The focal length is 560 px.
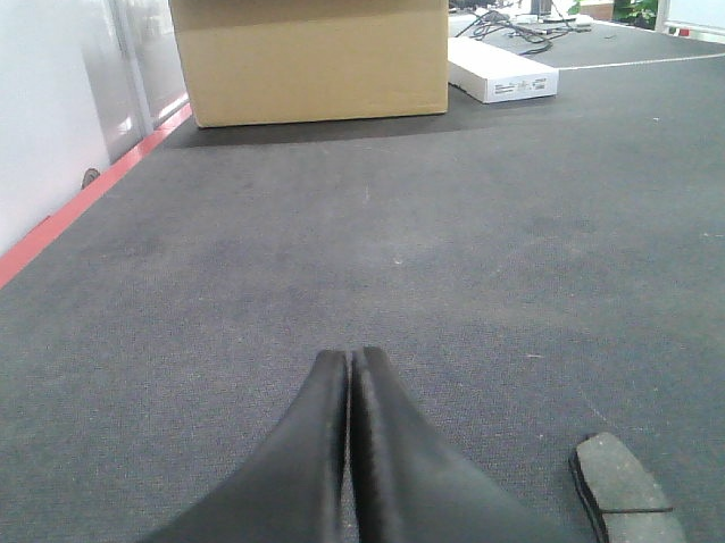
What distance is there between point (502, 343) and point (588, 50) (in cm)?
134.8

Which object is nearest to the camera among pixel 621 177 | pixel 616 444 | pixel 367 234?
pixel 616 444

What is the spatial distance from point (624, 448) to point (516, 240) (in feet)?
0.873

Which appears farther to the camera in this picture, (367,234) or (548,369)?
(367,234)

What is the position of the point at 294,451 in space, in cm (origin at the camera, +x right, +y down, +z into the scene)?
(-0.9, 2.5, 8.0)

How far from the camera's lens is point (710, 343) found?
1.259 ft

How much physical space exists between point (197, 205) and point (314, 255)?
0.711 feet

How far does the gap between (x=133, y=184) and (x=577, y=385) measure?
63.0 centimetres

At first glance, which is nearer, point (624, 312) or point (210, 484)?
point (210, 484)

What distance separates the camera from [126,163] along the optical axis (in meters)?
0.854

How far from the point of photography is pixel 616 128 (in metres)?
0.832

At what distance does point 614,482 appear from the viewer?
0.280 m

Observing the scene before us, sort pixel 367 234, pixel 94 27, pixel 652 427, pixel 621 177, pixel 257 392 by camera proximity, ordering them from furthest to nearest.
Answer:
pixel 94 27 > pixel 621 177 > pixel 367 234 > pixel 257 392 > pixel 652 427

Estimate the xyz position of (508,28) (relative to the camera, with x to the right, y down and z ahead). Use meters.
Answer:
(0.517, -0.862, 1.986)

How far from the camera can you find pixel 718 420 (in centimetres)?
32.5

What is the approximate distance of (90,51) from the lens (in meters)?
0.859

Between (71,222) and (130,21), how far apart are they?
544 millimetres

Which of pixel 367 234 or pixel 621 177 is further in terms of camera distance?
pixel 621 177

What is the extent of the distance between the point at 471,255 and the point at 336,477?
44.5 cm

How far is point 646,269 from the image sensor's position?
0.472 m

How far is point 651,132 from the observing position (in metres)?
0.803

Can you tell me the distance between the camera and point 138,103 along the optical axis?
3.380 feet

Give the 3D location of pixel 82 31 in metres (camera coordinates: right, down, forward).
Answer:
(-0.426, -0.366, 0.837)
